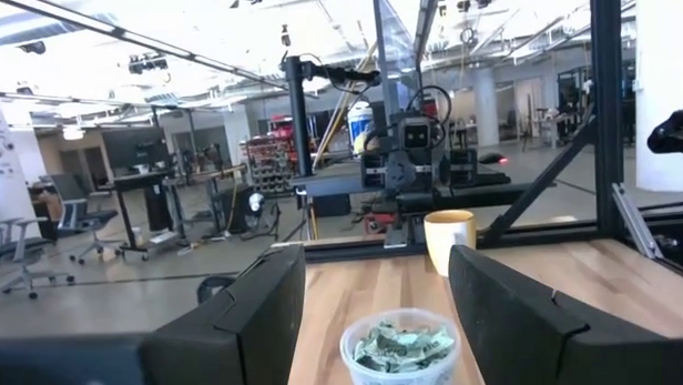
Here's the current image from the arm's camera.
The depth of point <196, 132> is 3955mm.
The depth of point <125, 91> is 3952mm.
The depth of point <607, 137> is 583mm.
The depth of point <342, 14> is 3642mm.
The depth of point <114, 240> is 3654mm.
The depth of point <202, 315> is 64mm.
